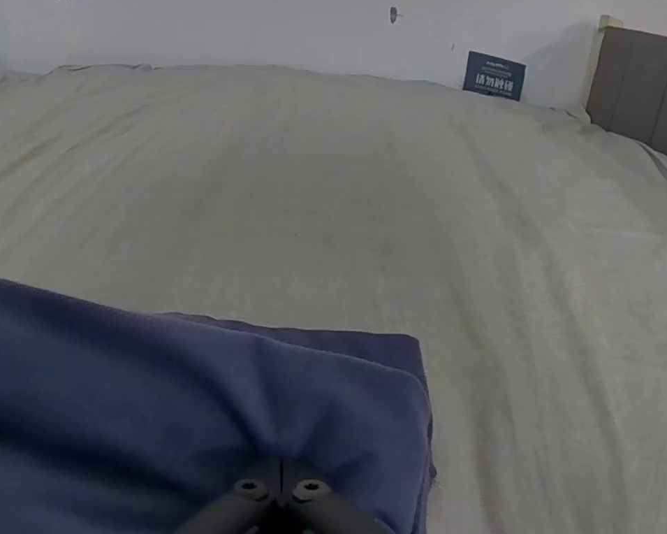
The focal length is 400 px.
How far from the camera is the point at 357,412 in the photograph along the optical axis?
0.114 metres

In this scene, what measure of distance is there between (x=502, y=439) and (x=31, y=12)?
1.506 m

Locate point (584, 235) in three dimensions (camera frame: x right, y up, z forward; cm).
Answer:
(21.5, 2.9, 29.8)

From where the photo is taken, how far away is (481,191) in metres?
0.336

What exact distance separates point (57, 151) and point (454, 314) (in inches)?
15.04

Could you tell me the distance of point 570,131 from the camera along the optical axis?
26.58 inches

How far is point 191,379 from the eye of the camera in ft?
0.367

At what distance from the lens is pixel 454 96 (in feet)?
2.604

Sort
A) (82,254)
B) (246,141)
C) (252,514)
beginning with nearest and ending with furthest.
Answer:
(252,514) → (82,254) → (246,141)

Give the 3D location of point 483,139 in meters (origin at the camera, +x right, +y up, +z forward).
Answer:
(0.198, 0.166, 0.482)

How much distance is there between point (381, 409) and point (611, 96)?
1.084m

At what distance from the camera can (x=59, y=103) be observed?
19.63 inches

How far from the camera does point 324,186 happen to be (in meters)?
0.302

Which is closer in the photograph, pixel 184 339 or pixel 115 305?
pixel 184 339

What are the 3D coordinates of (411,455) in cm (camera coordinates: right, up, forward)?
(2.5, -5.6, 11.0)

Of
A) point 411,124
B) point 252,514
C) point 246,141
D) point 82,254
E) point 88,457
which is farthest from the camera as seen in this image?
point 411,124

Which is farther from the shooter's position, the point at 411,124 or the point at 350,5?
the point at 350,5

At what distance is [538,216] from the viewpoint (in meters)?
0.313

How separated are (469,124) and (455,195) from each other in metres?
0.289

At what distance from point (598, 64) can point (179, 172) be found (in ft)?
3.693

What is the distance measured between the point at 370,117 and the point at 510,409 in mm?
428

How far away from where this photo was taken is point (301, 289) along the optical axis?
0.662 feet

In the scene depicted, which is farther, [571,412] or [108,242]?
[108,242]
